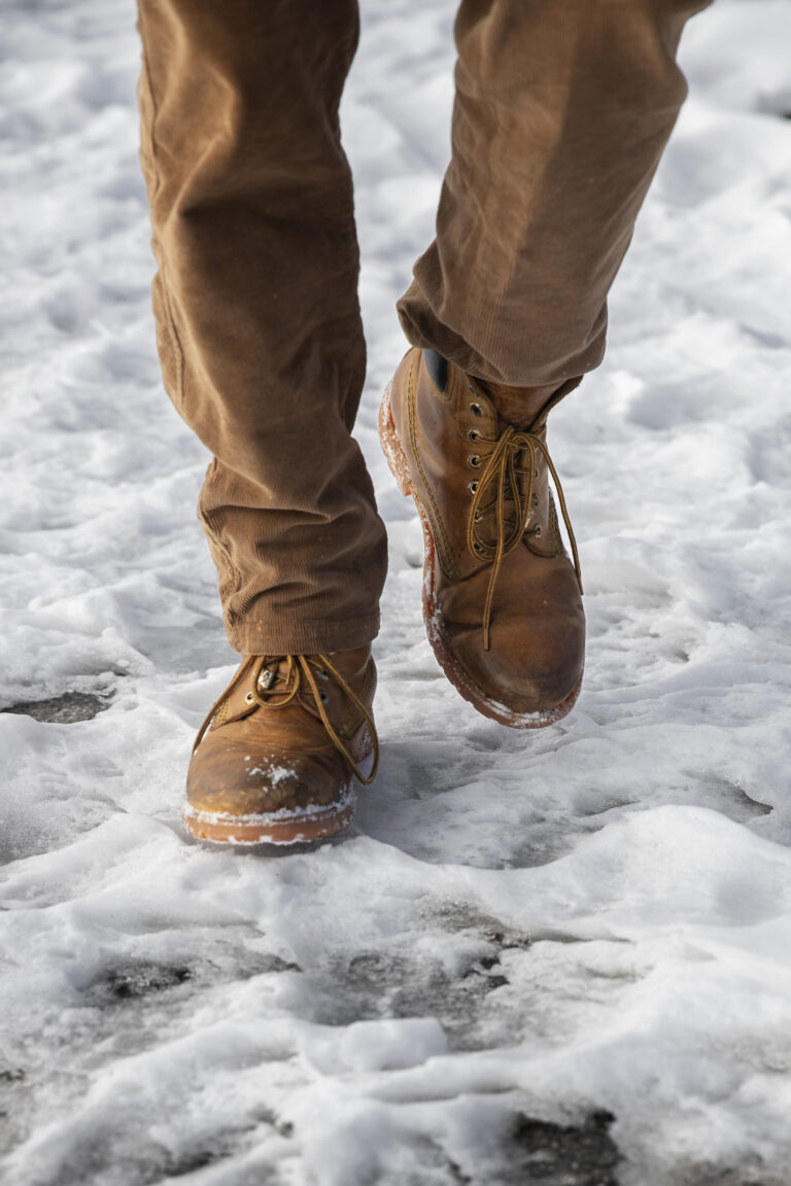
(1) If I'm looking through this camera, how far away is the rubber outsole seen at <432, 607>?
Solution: Looks like 46.3 in.
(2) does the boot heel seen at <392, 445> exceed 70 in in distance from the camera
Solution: No
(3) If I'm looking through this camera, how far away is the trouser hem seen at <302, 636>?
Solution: Roughly 41.1 in.
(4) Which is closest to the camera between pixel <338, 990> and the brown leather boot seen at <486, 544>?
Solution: Pixel <338, 990> is closest.
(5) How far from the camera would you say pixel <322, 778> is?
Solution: The depth is 40.3 in.
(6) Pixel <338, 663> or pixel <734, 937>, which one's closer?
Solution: Pixel <734, 937>.
